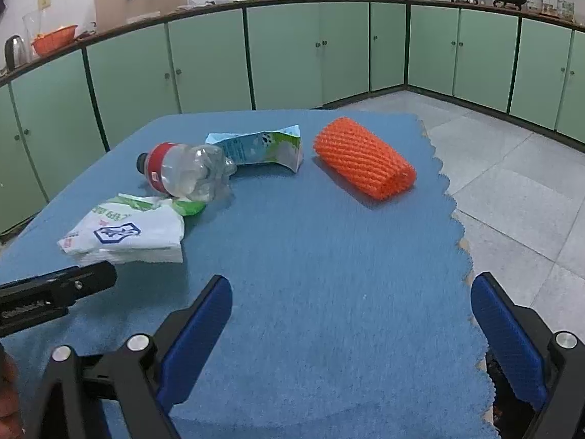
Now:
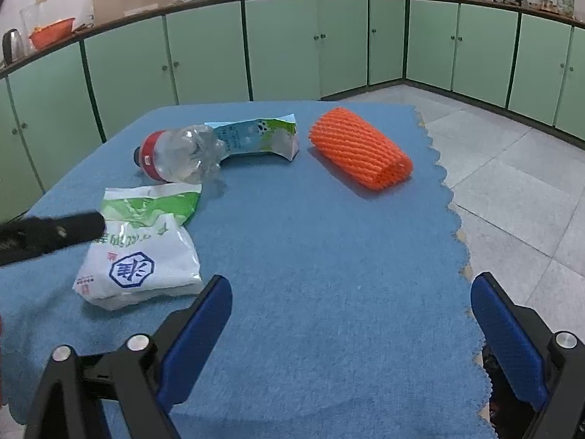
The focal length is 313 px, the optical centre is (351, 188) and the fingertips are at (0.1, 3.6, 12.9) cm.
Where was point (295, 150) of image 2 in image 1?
[300, 161]
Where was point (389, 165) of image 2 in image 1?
[392, 174]
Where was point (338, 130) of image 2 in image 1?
[342, 140]
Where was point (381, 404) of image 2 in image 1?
[387, 409]
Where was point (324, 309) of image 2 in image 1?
[330, 318]
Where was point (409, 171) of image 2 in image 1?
[413, 180]
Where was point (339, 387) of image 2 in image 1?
[346, 393]
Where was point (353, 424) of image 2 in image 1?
[360, 429]
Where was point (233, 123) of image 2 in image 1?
[238, 136]
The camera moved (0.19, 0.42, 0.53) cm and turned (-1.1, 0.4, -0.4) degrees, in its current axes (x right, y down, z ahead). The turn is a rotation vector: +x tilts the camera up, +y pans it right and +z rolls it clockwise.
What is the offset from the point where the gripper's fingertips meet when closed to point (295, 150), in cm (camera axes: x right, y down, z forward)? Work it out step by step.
In image 1: (300, 161)
Lens distortion: small
Without the rotation = (300, 161) rotated by (1.1, -0.4, 0.4) degrees = (298, 155)
Parallax in y = 155 − 150 = 5 px, too small to triangulate
Depth by eye ≈ 35.8 cm
Right of the camera = (x − centre x) × depth / focal length = (295 − 351) × 35.8 / 313 = -6.4 cm
Down from the camera = (y − centre y) × depth / focal length = (150 − 188) × 35.8 / 313 = -4.3 cm
From the fingertips = (right, down, depth) − fingertips = (-6.4, -4.3, 35.8) − (0.1, 3.6, 12.9) = (-6.5, -7.9, 22.9) cm
Is that point where the fingertips would close? no
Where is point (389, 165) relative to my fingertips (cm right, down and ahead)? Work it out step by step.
In image 1: (392, 174)
Lens distortion: small
Without the rotation = (392, 174) rotated by (1.1, -0.4, 0.4) degrees = (390, 168)
Parallax in y = 168 − 165 = 3 px, too small to triangulate
Depth by eye ≈ 29.6 cm
Right of the camera = (x − centre x) × depth / focal length = (389 − 351) × 29.6 / 313 = 3.6 cm
Down from the camera = (y − centre y) × depth / focal length = (165 − 188) × 29.6 / 313 = -2.2 cm
From the fingertips = (right, down, depth) − fingertips = (3.6, -2.2, 29.6) − (0.1, 3.6, 12.9) = (3.5, -5.8, 16.7) cm
Is that point where the fingertips would close? no
